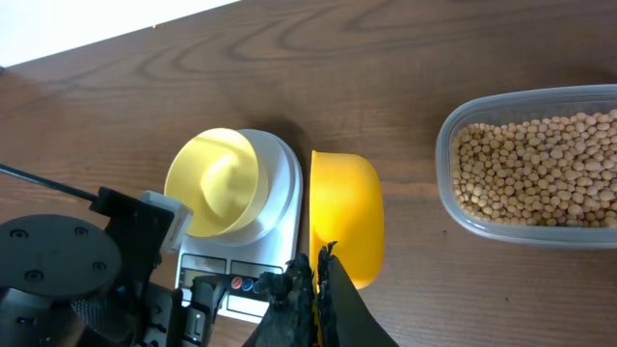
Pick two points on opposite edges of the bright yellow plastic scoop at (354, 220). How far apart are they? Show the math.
True span ≈ 2.8 cm
Edges: (309, 220), (383, 220)
Span in pixels = 383 − 309 = 74 px
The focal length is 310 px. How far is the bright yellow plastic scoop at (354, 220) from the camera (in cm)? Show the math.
Depth = focal length × true span ÷ span in pixels = 310 × 2.8 ÷ 74 = 11.7 cm
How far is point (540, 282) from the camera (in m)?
0.268
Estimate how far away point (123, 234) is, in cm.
24.1
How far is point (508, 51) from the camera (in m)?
0.339
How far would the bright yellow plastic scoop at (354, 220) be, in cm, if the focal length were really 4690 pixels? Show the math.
Depth = focal length × true span ÷ span in pixels = 4690 × 2.8 ÷ 74 = 177.5 cm
